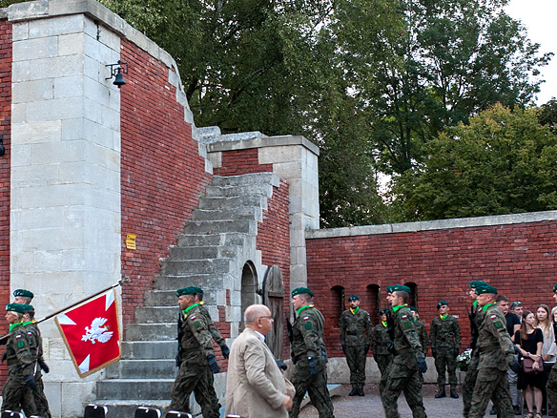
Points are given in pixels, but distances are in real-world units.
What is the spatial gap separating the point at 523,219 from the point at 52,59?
9.81m

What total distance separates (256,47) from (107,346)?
16152mm

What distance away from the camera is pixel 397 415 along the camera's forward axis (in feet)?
33.3

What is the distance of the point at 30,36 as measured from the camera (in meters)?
12.6

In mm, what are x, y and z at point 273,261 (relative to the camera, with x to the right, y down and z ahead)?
(-111, 1094, 17445)

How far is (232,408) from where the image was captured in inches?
260

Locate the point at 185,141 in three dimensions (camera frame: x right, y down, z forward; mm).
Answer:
(-1800, -1299, 16106)

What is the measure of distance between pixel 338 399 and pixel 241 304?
252 cm

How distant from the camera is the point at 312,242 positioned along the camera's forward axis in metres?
19.0

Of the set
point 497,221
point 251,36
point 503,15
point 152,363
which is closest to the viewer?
point 152,363

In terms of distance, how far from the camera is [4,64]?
1273cm

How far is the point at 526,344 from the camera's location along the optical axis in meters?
12.1

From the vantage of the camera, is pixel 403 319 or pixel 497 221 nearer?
pixel 403 319

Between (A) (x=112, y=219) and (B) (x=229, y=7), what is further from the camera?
(B) (x=229, y=7)

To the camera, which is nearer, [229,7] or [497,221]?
[497,221]

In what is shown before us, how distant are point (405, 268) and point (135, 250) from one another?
685 centimetres

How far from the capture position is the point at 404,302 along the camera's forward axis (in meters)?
10.4

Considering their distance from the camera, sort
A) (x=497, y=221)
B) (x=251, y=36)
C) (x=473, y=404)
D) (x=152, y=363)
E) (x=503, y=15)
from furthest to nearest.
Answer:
(x=503, y=15), (x=251, y=36), (x=497, y=221), (x=152, y=363), (x=473, y=404)

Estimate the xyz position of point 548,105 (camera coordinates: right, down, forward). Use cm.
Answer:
(1140, -435, 3552)

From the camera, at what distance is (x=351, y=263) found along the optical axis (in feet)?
61.5

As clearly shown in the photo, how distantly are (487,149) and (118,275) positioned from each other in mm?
21628

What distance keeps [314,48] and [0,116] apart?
13.4 metres

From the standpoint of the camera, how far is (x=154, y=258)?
1433 cm
